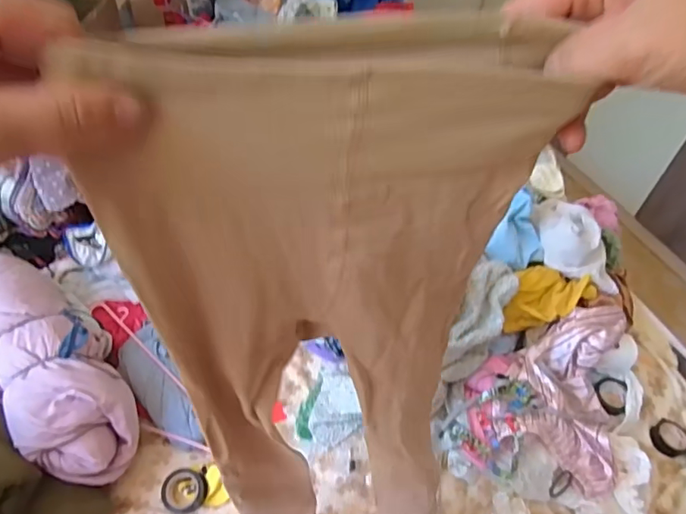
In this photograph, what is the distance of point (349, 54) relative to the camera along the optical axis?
0.221 metres

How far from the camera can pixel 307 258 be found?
291 mm

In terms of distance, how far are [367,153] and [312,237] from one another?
0.057m

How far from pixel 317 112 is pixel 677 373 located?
1.052 m

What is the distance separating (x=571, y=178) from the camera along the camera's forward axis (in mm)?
2018

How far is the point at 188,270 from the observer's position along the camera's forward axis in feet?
0.907

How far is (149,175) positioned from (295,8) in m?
1.430

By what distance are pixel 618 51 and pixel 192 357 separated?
28.1 centimetres

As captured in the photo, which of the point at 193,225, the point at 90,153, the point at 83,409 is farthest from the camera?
the point at 83,409

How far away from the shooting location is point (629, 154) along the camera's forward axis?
1.842 metres

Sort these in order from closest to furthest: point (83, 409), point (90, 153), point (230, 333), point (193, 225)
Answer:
point (90, 153) → point (193, 225) → point (230, 333) → point (83, 409)

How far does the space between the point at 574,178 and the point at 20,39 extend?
6.898 ft

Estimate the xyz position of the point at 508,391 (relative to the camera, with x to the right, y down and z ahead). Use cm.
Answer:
(29.2, 24.0, 87.5)

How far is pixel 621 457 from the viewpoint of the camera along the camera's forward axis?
2.749 feet

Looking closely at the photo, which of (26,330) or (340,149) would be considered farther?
(26,330)

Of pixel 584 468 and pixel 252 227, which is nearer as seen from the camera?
pixel 252 227

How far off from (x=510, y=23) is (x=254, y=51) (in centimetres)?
11.2

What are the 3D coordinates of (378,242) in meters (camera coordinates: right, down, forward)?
(0.020, -0.007, 0.287)

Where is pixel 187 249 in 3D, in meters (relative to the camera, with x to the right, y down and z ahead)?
(-0.084, -0.003, 0.269)

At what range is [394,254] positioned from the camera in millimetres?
298

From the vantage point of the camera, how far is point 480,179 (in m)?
0.276

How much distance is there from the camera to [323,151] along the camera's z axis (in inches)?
9.62

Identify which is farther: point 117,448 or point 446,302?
point 117,448
